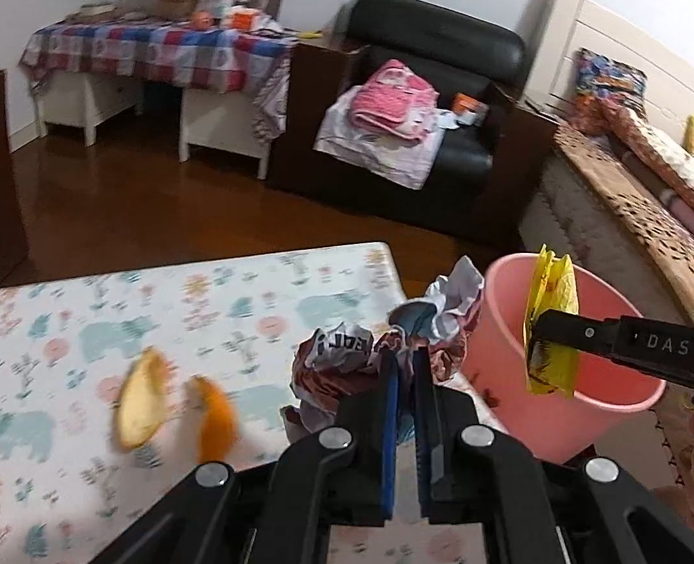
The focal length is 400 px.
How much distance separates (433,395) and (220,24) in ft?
5.27

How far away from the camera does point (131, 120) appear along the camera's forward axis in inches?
66.53

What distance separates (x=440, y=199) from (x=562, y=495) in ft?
4.41

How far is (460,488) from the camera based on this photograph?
68 millimetres

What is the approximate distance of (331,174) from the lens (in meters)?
1.35

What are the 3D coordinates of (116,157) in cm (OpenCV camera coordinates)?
(-99.8, -49.9, 142.5)

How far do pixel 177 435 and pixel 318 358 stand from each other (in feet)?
0.53

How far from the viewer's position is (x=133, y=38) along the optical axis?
1.13 metres

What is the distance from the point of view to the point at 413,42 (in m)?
1.45

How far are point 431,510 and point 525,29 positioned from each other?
2068 mm

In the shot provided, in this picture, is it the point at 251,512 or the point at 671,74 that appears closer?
the point at 251,512

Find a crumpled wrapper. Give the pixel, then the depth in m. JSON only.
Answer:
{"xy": [345, 360], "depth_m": 0.132}

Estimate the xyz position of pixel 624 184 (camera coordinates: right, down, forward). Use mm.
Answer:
(796, -282, 925)

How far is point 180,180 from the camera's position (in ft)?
4.55

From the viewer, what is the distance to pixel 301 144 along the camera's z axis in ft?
4.28

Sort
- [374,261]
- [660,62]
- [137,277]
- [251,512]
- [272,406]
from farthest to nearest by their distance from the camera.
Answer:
[660,62] > [374,261] > [137,277] > [272,406] > [251,512]

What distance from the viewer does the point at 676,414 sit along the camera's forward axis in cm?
49.1

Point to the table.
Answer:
(22, 328)

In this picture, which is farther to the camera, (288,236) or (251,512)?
(288,236)
